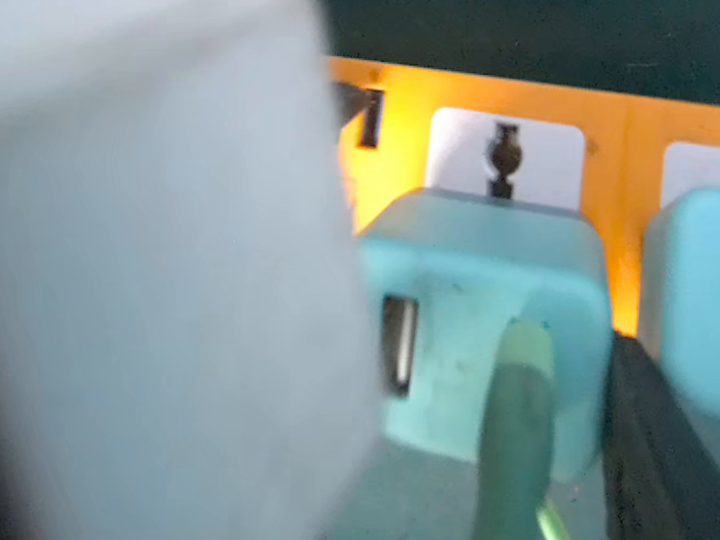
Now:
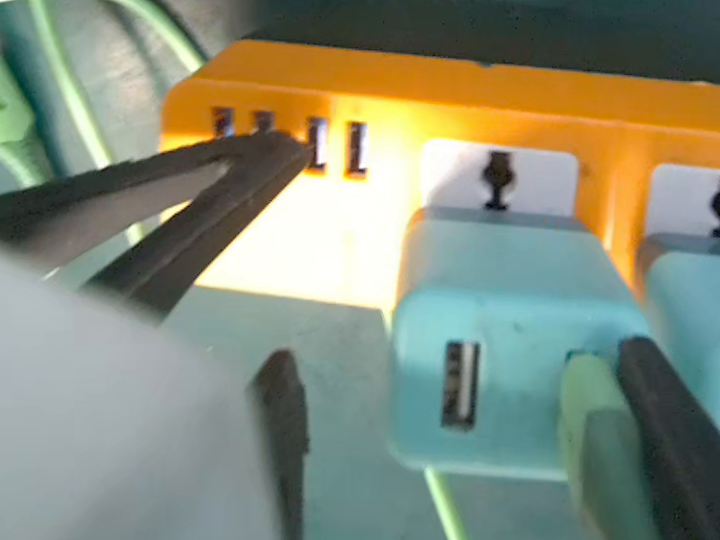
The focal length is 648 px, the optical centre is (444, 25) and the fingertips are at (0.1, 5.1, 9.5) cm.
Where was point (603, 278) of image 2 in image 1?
[582, 255]
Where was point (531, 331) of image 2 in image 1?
[471, 292]
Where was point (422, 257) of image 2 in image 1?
[390, 216]
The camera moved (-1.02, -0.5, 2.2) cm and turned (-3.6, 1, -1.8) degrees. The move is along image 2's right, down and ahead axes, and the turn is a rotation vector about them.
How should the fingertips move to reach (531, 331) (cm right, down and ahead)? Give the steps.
Match in image 1: (471, 292)
Lens distortion: small
Corrected for the turn = (471, 292) rotated by (3.6, -1, 1.8) degrees = (452, 246)
Parallax in y = 246 - 331 = -85 px
Pixels from centre = 246 - 25 = 221 px
Depth = (focal length × move down - pixels from centre × move ahead) / parallax = (648 × (-0.5) - 221 × 2.2) / (-85) = (-324 - 486.2) / (-85) = -810.2 / (-85) = 9.5 cm
Right of the camera ≈ 1.3 cm
Down from the camera ≈ 4.2 cm
Offset = (right, down, depth) - fingertips = (1.3, 4.2, 9.5) - (0.1, 5.1, 9.5) = (1.2, -0.9, 0.0) cm
Between the fingers? yes
